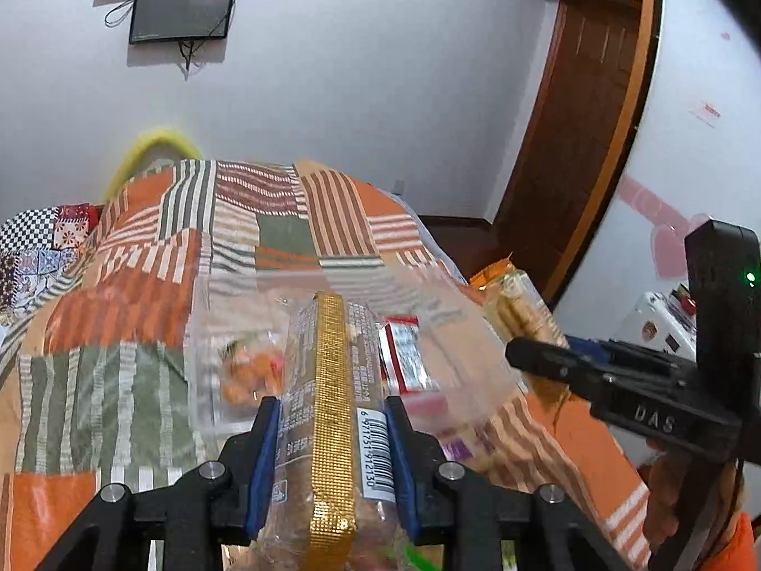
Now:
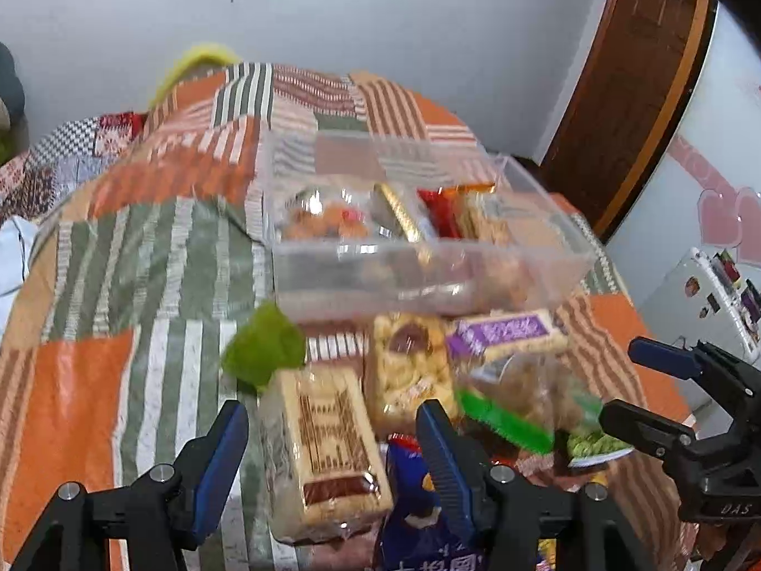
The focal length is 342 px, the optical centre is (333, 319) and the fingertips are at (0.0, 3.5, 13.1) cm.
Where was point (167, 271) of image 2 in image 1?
[117, 417]
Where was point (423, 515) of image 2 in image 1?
out of view
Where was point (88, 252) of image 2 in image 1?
[47, 389]
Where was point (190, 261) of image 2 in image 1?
[137, 408]
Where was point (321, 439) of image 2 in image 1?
out of view
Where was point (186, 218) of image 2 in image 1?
[130, 363]
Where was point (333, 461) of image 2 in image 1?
out of view
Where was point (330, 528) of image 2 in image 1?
out of view
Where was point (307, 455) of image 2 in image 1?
out of view
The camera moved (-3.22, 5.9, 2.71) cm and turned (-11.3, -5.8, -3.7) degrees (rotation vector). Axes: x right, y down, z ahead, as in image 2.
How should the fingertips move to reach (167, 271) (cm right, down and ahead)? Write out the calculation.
Same point in image 1: (117, 417)
Lens distortion: too large to triangulate
Depth ≈ 23.9 cm
Right of the camera ≈ -12.9 cm
Down from the camera ≈ -3.7 cm
Offset = (right, down, depth) - fingertips = (-12.9, -3.7, 23.9) - (0.0, 3.5, 13.1) = (-12.9, -7.2, 10.8) cm
Between the fingers? no
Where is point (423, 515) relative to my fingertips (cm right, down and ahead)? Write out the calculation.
Same point in image 1: out of view, so can't triangulate
Depth ≈ 12.0 cm
Right of the camera ≈ 3.7 cm
Down from the camera ≈ 8.1 cm
Offset = (right, down, depth) - fingertips = (3.7, 8.1, 12.0) - (0.0, 3.5, 13.1) = (3.7, 4.6, -1.1) cm
Between the fingers? no
